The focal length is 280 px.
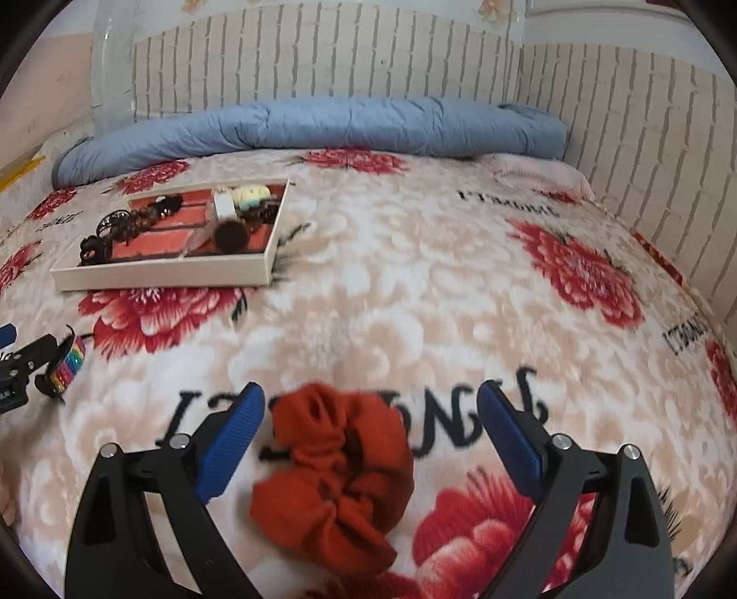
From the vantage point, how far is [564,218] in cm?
53.4

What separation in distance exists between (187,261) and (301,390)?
0.182m

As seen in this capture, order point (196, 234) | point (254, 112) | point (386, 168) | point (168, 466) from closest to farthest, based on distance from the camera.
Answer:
point (168, 466)
point (196, 234)
point (386, 168)
point (254, 112)

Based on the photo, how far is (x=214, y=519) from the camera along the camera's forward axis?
10.4 centimetres

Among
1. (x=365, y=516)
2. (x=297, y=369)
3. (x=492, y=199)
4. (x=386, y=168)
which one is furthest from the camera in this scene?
(x=386, y=168)

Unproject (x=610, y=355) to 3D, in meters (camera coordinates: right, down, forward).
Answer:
(0.259, 0.058, 0.219)

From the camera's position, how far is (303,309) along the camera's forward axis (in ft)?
0.797

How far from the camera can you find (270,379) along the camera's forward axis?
18.8 centimetres

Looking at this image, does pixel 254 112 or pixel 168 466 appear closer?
pixel 168 466

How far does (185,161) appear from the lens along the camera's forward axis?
0.642 meters

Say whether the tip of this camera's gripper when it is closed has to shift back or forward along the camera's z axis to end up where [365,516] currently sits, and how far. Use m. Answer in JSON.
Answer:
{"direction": "back", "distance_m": 0.030}

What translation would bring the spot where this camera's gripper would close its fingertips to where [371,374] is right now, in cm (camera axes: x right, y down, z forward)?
(0.0, 1.4, 6.4)

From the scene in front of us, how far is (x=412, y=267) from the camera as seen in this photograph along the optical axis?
0.986 ft

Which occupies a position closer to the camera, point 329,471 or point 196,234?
point 329,471

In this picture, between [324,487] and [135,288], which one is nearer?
[324,487]

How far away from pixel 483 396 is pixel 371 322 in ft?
0.452

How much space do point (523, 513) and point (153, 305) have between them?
350 mm

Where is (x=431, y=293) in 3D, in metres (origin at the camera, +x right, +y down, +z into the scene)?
(0.060, -0.009, 0.270)

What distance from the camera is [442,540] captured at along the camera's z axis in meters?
0.108

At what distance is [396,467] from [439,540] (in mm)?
55

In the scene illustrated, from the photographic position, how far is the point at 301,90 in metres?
0.918

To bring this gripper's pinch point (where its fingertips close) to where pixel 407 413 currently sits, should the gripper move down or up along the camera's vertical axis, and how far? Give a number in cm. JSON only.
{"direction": "down", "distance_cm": 3.6}

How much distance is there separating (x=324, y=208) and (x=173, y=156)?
2.206ft

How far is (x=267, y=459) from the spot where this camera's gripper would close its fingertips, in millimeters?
84

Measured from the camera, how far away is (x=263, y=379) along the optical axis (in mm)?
187

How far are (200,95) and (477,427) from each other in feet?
4.704

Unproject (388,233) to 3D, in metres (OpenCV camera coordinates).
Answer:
(0.024, -0.086, 0.352)
